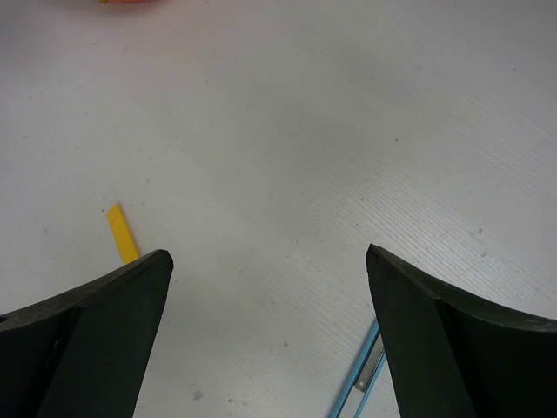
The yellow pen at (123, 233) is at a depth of 29.5 cm.
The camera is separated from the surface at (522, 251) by 26.4 cm.
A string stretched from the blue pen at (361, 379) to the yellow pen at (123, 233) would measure 22.8 cm.
